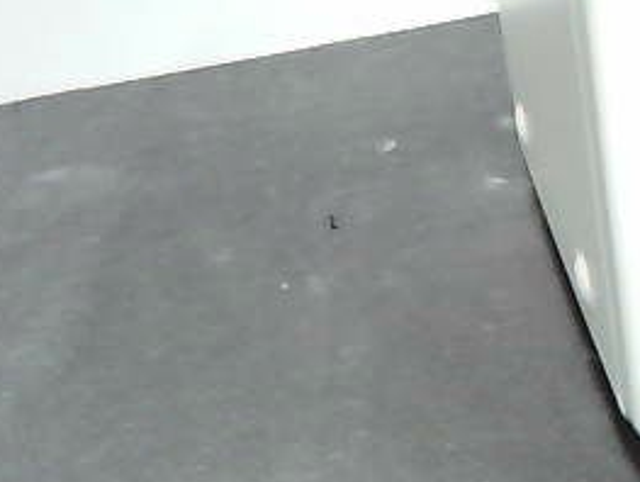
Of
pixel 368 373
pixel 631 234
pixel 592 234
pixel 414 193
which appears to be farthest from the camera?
pixel 414 193

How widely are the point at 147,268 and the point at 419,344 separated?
0.496ft

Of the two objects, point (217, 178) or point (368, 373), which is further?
point (217, 178)

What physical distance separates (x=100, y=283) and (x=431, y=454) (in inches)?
8.12

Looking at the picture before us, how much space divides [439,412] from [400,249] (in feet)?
0.382

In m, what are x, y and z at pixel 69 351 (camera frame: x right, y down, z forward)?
(-0.095, 0.043, 0.446)

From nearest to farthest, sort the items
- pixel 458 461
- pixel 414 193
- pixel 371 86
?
1. pixel 458 461
2. pixel 414 193
3. pixel 371 86

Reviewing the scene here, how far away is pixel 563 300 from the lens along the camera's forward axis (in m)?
0.395

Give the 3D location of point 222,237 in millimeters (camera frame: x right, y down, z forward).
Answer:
(-43, -1, 509)

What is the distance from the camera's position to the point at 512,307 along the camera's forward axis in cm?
39.9

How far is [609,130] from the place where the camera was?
242mm

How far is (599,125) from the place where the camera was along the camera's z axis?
9.60 inches

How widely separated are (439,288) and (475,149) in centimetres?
13.0

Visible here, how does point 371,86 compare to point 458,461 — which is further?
point 371,86

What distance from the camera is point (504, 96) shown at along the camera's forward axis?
587 mm

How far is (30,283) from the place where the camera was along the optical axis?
1.667ft

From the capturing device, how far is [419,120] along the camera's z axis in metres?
0.582

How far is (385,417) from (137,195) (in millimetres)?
253

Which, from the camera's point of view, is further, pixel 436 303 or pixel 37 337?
pixel 37 337

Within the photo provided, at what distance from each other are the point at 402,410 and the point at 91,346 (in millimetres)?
143

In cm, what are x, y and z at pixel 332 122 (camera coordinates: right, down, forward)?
(0.7, -6.3, 60.5)

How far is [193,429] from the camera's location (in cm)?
37.9

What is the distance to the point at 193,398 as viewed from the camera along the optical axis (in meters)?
0.396
